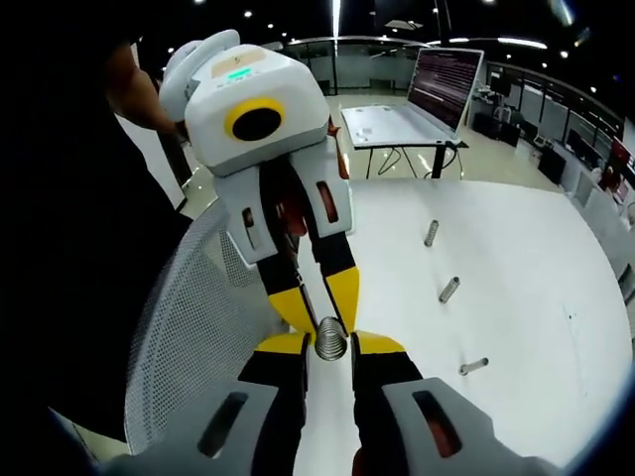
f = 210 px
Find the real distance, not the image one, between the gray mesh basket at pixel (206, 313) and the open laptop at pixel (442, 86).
approx. 684 mm

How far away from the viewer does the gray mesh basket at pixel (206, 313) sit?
approx. 218 mm

